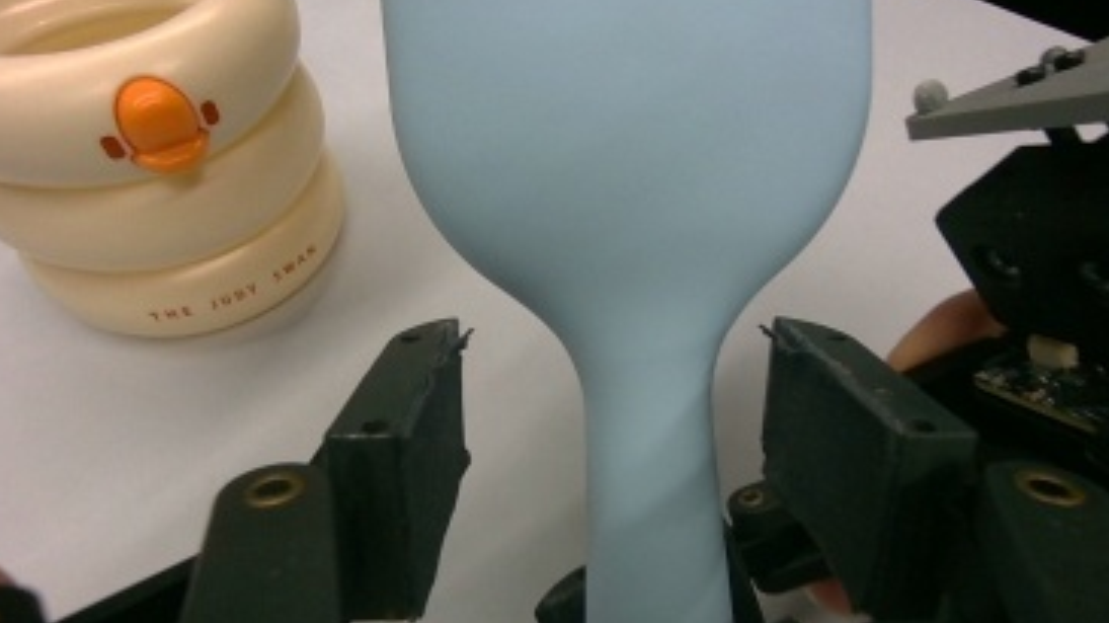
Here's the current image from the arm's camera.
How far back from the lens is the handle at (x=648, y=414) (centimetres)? 9.1 centimetres
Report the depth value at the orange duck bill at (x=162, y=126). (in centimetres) 15.4 centimetres
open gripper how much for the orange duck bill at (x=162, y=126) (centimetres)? 1.6 centimetres
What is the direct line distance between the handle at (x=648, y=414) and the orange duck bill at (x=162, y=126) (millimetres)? 136 millimetres
